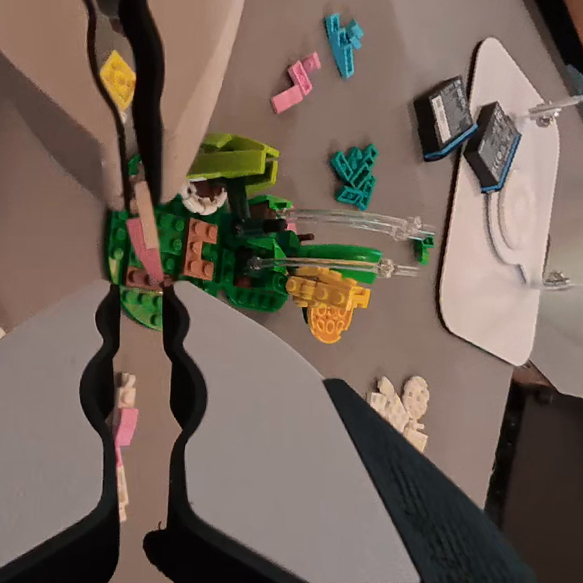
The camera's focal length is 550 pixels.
* **viewer distance to pixel column 55, row 292 (inches):** 8
* **the green brick build near column 200, row 256 observed depth (inches):** 9
* **range the green brick build near column 200, row 256 to pixel column 55, row 292 (inches):** 3
* **measured depth of pixel column 465, row 106 (inches):** 17
* **farther object (pixel column 320, row 494 | pixel column 63, row 31):** pixel column 63, row 31
* **est. distance pixel column 265, row 404 to pixel column 63, row 31 (inches):** 3
* **estimated 3D distance, pixel column 358, row 443 to pixel column 465, row 106 (inches):** 15
* **pixel column 358, row 443 camera range (inches):** 3
